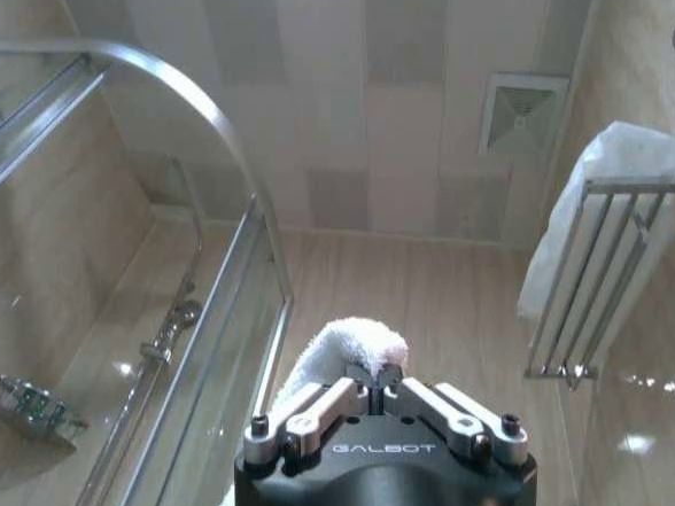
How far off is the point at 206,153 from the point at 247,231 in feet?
1.841

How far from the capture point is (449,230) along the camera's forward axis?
1781 mm

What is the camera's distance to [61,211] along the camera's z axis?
156.4cm

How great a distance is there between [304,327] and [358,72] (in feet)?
2.692

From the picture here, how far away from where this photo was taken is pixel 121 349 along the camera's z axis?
1.625 meters

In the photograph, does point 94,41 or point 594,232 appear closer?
point 594,232

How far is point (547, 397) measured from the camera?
4.401 feet

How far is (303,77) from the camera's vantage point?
60.35 inches

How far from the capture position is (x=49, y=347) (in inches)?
59.32

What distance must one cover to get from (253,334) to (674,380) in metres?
1.224

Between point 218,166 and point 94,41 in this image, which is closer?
point 94,41

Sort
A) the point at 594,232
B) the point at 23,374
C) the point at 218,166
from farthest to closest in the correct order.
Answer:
the point at 218,166 > the point at 23,374 > the point at 594,232

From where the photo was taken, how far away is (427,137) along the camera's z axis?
61.26 inches

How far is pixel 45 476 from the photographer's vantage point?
1.342 m

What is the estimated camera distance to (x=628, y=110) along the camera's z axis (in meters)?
0.981

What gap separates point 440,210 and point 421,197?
101mm

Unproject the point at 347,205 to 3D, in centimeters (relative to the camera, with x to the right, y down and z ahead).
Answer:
(5.3, -17.3, 183.3)

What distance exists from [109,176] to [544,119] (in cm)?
191.8

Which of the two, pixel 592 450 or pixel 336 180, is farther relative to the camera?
pixel 336 180

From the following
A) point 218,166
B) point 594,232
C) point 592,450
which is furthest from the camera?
point 218,166

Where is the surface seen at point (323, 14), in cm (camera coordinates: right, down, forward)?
(-5.0, -66.6, 139.0)

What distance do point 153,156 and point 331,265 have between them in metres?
0.924

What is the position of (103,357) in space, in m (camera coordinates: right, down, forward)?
(-0.978, 0.329, 1.606)
